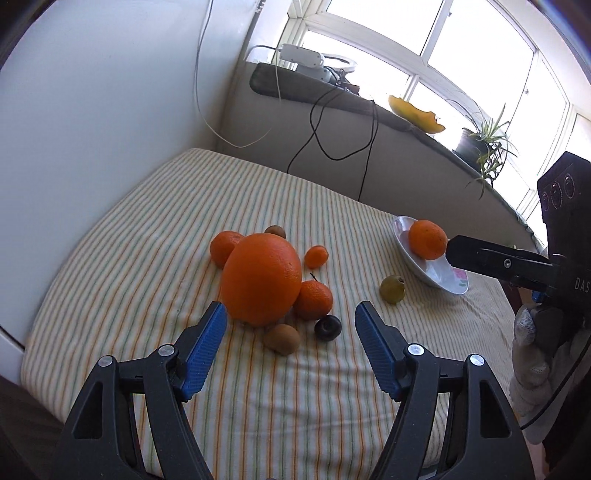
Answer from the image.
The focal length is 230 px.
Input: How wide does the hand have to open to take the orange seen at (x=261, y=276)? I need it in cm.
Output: 5.9 cm
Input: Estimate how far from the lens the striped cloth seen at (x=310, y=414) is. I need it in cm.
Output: 13.6 cm
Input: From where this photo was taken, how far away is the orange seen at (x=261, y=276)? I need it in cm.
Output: 15.6 cm
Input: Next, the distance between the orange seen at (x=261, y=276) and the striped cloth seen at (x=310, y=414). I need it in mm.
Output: 112 mm
